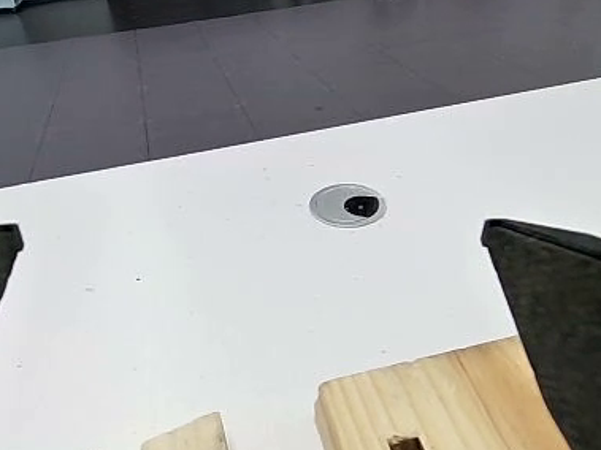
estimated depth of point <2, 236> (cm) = 8.9
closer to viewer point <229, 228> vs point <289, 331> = point <289, 331>
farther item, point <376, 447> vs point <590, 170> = point <590, 170>
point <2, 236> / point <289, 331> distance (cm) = 22.2
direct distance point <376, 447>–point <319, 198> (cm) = 24.8
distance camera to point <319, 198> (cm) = 42.2
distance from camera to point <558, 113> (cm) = 54.6
